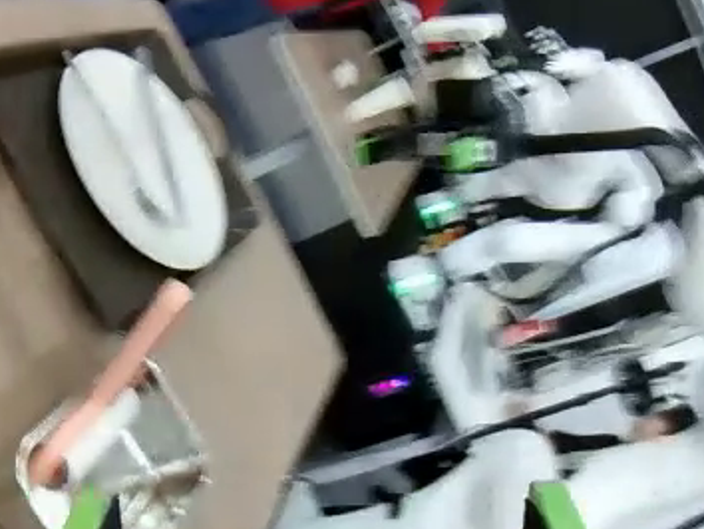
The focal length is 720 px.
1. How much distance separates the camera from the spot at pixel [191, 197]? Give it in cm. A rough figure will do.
I'd say 79 cm.
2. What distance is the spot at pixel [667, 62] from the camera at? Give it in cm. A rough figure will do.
Roughly 421 cm.
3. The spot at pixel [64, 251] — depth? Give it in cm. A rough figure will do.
Roughly 57 cm from the viewpoint.
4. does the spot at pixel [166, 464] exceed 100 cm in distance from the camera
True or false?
False.
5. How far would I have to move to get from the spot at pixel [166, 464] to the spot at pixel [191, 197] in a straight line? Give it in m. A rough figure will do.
About 0.33 m.
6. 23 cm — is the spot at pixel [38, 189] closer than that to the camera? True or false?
False.
